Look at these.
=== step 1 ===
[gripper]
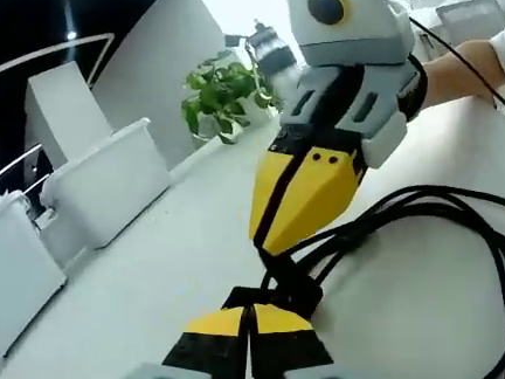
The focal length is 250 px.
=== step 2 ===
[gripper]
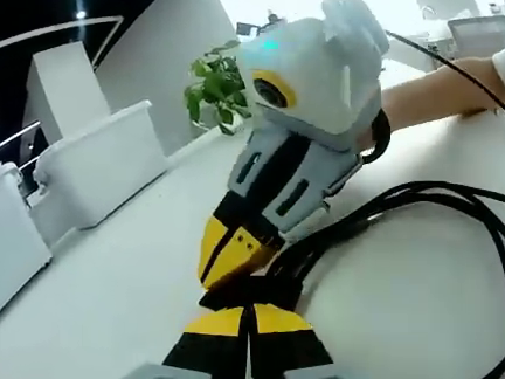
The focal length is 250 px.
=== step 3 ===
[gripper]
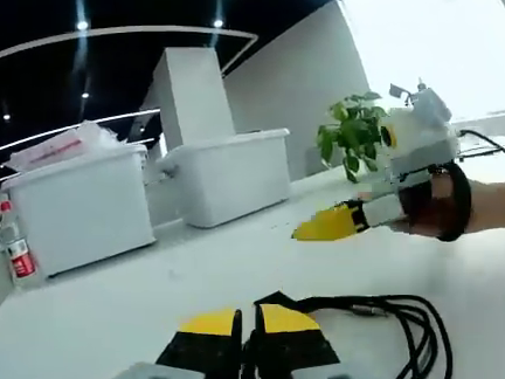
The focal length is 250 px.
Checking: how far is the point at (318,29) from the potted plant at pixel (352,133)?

Straight line: 248.5 centimeters.

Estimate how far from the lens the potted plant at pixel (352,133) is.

The camera is 77.9 centimeters from the potted plant at pixel (352,133).

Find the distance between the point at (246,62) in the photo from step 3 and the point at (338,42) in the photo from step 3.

Somewhere around 181.8 centimeters.

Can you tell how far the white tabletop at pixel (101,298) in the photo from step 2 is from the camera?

Depth: 22.1 centimeters.

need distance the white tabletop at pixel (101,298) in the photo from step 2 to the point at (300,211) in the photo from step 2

Close to 24.1 centimeters.

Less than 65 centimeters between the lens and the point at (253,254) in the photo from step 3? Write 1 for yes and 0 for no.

1

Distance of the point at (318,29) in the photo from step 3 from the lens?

Its depth is about 248.2 centimeters.

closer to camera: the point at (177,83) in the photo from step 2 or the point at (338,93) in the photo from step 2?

the point at (338,93) in the photo from step 2

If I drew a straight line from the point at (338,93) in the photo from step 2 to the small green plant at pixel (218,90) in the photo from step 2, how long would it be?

I get 71.6 centimeters.

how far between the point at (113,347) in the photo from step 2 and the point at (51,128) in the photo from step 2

Straight line: 300.0 centimeters.

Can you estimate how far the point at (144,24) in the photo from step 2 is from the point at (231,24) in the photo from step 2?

Best guess: 141.1 centimeters.

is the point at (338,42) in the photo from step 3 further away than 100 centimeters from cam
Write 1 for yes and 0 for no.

1

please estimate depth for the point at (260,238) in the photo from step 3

Somewhere near 50.3 centimeters.

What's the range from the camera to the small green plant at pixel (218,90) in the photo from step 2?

It's roughly 75.5 centimeters from the lens.

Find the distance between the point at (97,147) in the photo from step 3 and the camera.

52.7 centimeters.

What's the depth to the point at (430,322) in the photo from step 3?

Around 14.0 centimeters.

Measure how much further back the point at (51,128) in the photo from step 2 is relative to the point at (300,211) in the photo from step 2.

191.3 centimeters, approximately.

